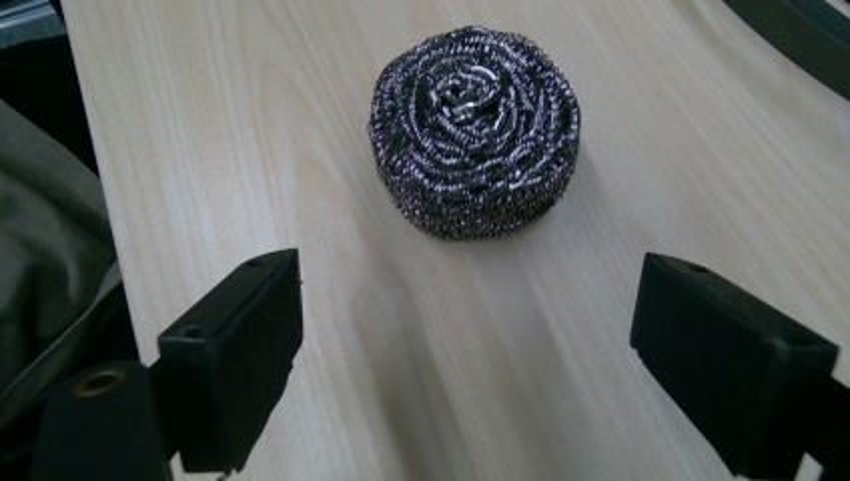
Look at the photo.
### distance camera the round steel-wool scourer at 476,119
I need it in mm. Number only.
112

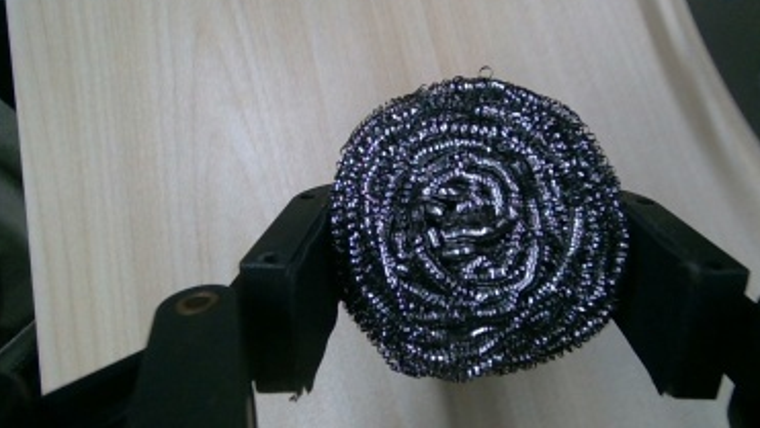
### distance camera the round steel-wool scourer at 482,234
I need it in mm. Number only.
65

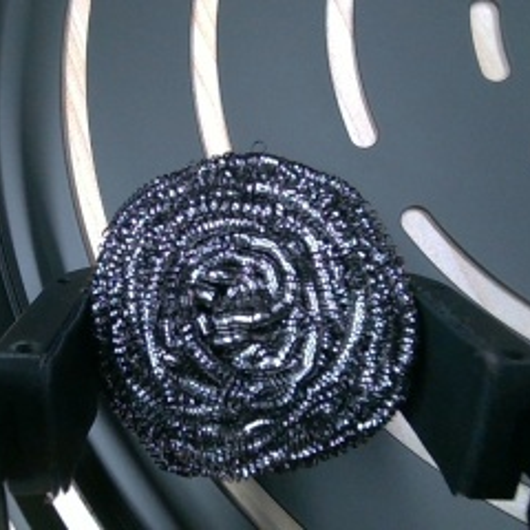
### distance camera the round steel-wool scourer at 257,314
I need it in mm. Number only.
74

